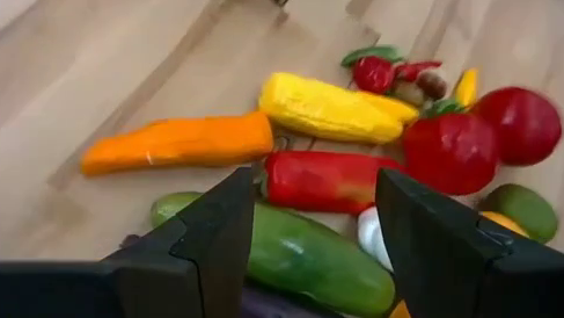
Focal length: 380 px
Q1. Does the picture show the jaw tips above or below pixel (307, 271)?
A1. In the picture, the jaw tips are above pixel (307, 271).

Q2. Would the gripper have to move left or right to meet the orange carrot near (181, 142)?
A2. Measured against the claw, the orange carrot near (181, 142) lies left.

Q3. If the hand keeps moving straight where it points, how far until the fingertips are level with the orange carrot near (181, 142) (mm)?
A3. The along-axis distance from the fingertips to the orange carrot near (181, 142) works out to 121 millimeters.

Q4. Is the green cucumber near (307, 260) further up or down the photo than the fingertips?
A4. The green cucumber near (307, 260) is further down in the photo.

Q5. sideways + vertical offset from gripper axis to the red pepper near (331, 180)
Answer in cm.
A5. To line the gripper up with the red pepper near (331, 180) in its own frame, it should move 2.3 centimeters right and 7.2 centimeters down.

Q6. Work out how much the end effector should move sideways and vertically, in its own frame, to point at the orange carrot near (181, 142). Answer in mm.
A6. To line the gripper up with the orange carrot near (181, 142) in its own frame, it should move 74 millimeters left and 40 millimeters down.

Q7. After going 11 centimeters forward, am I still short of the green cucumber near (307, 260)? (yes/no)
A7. No

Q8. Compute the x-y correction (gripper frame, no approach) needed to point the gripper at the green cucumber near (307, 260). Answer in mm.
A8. In gripper coordinates, pointing the fingers straight at the green cucumber near (307, 260) calls for a shift of 5 millimeters right and 102 millimeters down.

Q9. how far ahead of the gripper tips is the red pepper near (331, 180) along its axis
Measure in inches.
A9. For the fingertips to be even with the red pepper near (331, 180), the arm must advance 5.1 inches.

